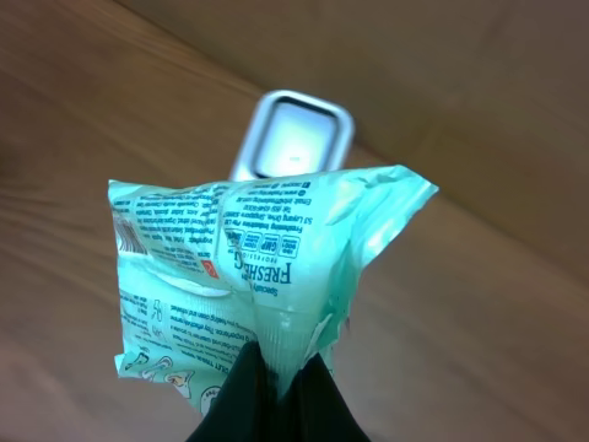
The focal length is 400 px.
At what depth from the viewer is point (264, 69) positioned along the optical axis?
46.6 cm

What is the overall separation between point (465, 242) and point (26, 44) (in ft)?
1.879

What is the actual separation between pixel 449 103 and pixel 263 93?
0.741ft

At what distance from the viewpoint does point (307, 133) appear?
0.369 metres

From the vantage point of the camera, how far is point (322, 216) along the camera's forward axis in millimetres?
87

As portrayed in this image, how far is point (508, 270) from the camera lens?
0.426 metres

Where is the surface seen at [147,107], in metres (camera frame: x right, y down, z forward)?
(-0.172, -0.133, 0.461)

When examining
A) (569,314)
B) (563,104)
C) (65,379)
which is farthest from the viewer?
(569,314)

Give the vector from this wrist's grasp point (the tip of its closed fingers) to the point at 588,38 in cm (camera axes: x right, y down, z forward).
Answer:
(20.0, -15.7, 17.4)

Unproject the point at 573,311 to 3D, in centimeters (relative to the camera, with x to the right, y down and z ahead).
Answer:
(28.9, 9.3, 41.5)

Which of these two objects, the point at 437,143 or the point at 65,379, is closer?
the point at 65,379

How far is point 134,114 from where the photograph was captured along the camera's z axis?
1.492 feet

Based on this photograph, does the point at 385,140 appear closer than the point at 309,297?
No

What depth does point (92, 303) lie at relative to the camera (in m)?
0.360

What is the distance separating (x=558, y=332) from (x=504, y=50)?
28.2 cm

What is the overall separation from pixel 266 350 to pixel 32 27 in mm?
591

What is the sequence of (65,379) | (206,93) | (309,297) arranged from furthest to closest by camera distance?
(206,93) > (65,379) > (309,297)

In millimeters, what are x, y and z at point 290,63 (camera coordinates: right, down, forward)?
(-5, -174, 438)

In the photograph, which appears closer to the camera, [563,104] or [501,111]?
[563,104]

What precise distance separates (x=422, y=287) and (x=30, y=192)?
1.353 ft

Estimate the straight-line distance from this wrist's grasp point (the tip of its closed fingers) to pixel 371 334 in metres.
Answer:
0.304

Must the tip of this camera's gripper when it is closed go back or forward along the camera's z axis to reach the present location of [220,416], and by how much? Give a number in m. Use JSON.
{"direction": "back", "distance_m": 0.034}

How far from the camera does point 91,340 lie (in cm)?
34.7

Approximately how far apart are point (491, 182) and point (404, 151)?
0.303 feet

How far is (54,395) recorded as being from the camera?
0.325 m

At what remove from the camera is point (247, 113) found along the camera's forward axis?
18.68 inches

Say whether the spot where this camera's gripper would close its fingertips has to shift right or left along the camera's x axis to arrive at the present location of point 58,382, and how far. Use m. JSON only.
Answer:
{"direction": "left", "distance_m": 0.197}
